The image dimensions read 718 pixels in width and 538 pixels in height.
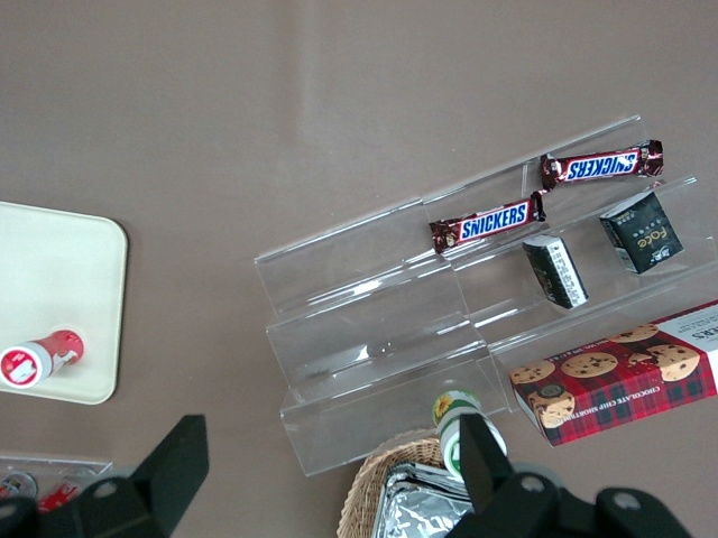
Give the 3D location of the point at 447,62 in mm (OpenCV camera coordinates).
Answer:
(101, -253, 555)

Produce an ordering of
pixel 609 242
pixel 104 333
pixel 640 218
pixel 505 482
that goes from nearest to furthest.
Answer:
pixel 505 482
pixel 640 218
pixel 609 242
pixel 104 333

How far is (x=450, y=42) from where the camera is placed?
55.1 centimetres

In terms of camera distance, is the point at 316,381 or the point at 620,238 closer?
the point at 620,238

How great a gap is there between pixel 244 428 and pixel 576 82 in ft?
2.059

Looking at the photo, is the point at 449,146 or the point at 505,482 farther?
the point at 449,146

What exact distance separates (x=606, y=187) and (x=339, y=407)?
0.422m

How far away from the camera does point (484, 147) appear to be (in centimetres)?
56.7

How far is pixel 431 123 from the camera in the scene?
564 millimetres

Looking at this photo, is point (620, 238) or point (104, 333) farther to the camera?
point (104, 333)

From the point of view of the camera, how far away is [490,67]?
55.6 cm

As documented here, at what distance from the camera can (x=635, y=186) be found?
54.4 cm

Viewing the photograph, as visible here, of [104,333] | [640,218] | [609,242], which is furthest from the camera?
[104,333]

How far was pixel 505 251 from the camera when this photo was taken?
57.7cm

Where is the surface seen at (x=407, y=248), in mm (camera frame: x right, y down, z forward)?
(54, -23, 580)

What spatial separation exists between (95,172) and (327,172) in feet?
0.969

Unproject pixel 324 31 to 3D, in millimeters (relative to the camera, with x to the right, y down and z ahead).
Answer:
(-51, -288, 551)

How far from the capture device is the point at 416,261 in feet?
1.900

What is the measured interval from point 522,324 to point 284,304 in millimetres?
314

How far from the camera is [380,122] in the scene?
1.850 ft

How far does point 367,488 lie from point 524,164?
0.466 metres

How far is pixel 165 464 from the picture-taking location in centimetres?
11.4

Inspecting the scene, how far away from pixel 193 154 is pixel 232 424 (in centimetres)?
36.5
